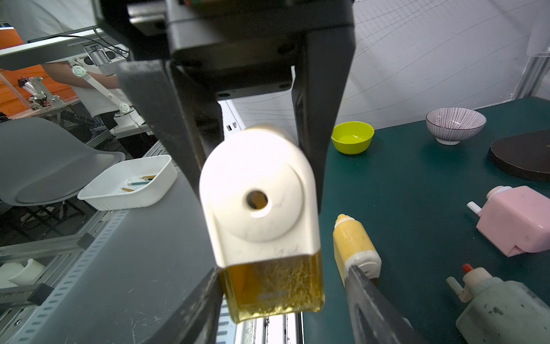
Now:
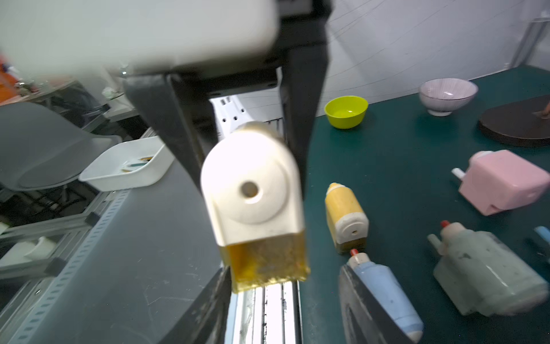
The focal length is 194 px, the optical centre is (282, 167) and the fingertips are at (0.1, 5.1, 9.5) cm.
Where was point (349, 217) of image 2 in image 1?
[360, 256]
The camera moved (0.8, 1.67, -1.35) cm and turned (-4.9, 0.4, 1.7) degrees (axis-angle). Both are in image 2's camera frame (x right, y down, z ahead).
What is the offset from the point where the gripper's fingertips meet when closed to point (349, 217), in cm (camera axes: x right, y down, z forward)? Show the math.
Match in image 1: (360, 256)
Lens distortion: small, but non-square pixels can throw off triangulation
Depth ≈ 26.8 cm
Right of the camera ≈ 9.3 cm
Down from the camera ≈ 6.4 cm
From the fingertips = (right, down, depth) - fingertips = (9.3, 6.4, 26.8) - (0.1, 5.1, 9.5) = (9.2, 1.3, 17.3) cm
If I closed now, would that point be between the fingertips? no
